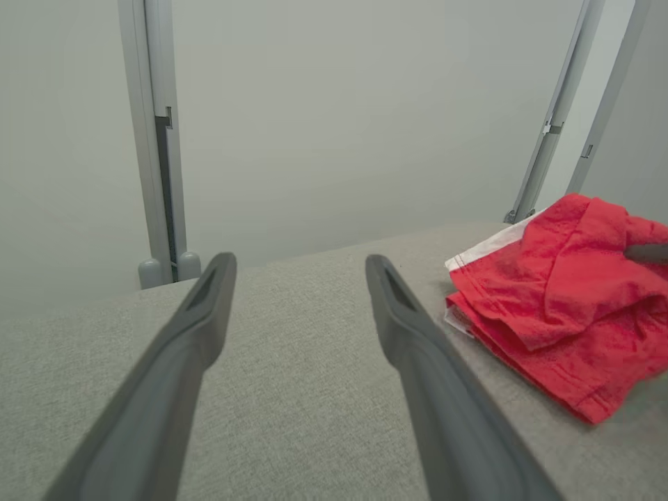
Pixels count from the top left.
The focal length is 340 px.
<question>If I'm looking through this camera, how far away is pixel x=1, y=449?
(a) 286mm
(b) 170mm
(c) 481mm</question>
<answer>b</answer>
<question>Which object has the greater depth, pixel x=93, y=302 or pixel x=60, y=66?
(a) pixel x=93, y=302
(b) pixel x=60, y=66</question>
<answer>b</answer>
<question>Does pixel x=5, y=385 appear deeper in the image than pixel x=638, y=110?
(a) Yes
(b) No</question>
<answer>b</answer>
<question>Please tell me the depth of pixel x=340, y=340 as seen from the camera.
(a) 1619mm
(b) 500mm
(c) 899mm
(d) 278mm</question>
<answer>d</answer>
<question>Length of the straight line joining pixel x=60, y=66 and pixel x=1, y=449?
(a) 463mm
(b) 945mm</question>
<answer>a</answer>
<question>Guess how far pixel x=603, y=441 is from the lens.
(a) 464mm
(b) 112mm
(c) 228mm</question>
<answer>c</answer>
